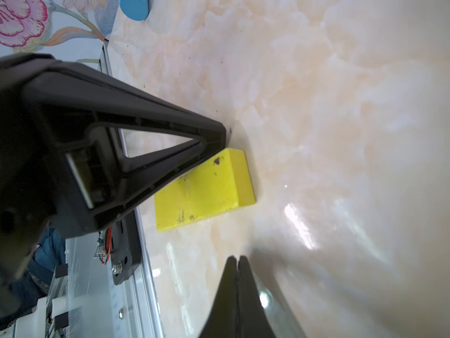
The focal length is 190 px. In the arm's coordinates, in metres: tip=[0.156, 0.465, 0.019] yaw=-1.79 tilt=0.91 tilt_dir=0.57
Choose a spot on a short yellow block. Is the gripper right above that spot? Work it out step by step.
Short yellow block: at (213, 189)
Going straight down, the gripper lands at: (250, 267)
Gap right in the image ≈ -0.011 m
Gap up in the image ≈ 0.037 m
Image right, in the arm's axes = (cos(yaw), sin(yaw)) = (cos(-1.79), sin(-1.79)) = (-0.217, -0.976)
Image up, in the arm's axes = (-sin(yaw), cos(yaw)) = (0.976, -0.217)
Move = gap right * image right + gap up * image up = -0.011 * (-0.217, -0.976) + 0.037 * (0.976, -0.217) = (0.038, 0.003) m
Target = tip + move = (0.156, 0.465) + (0.038, 0.003) = (0.194, 0.468) m
Length of the move = sqrt(0.038^2 + 0.003^2) = 0.038 m
Lined up (within 0.02 m)? 0.038 >= 0.02, so no
